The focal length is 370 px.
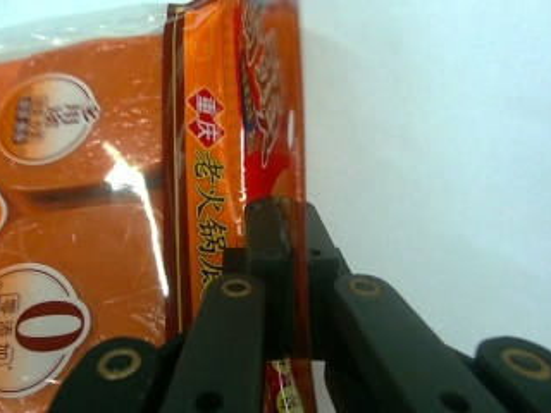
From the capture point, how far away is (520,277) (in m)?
0.123

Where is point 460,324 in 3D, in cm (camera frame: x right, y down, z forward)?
(5.6, 3.6, 11.8)

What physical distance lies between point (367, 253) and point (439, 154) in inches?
1.78

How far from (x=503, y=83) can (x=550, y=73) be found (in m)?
0.017

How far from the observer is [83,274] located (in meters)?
0.104

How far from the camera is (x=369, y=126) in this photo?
0.140 m

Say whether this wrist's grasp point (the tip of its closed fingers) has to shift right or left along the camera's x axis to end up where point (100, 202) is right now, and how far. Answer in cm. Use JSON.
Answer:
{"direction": "left", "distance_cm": 5.8}

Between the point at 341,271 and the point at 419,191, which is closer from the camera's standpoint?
the point at 341,271

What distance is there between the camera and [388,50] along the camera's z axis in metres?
0.150

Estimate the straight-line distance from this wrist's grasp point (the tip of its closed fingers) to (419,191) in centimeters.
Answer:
5.5

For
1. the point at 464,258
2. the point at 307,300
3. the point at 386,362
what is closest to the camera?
the point at 386,362

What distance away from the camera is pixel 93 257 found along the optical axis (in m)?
0.104

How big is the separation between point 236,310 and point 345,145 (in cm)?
8.9

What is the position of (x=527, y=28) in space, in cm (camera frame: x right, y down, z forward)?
(9.6, -6.8, 15.1)

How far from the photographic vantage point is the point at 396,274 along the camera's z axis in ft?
0.404

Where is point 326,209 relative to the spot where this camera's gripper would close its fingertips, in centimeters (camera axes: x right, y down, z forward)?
(1.8, -0.8, 1.8)

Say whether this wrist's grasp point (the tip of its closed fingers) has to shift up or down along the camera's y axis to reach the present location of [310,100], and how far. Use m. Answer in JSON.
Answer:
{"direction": "up", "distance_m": 0.049}

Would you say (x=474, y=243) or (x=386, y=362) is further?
(x=474, y=243)

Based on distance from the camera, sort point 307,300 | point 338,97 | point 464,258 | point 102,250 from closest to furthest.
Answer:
1. point 307,300
2. point 102,250
3. point 464,258
4. point 338,97

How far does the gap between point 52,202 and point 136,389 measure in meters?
0.097

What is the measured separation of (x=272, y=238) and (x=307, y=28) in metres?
0.107

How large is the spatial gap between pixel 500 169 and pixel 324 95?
6.6 cm

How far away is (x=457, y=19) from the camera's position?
153mm

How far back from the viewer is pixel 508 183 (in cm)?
13.3

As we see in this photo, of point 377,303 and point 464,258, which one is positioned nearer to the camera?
point 377,303

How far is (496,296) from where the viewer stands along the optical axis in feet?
0.397

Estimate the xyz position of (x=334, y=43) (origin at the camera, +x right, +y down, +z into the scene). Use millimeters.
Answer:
(24, -65, 152)
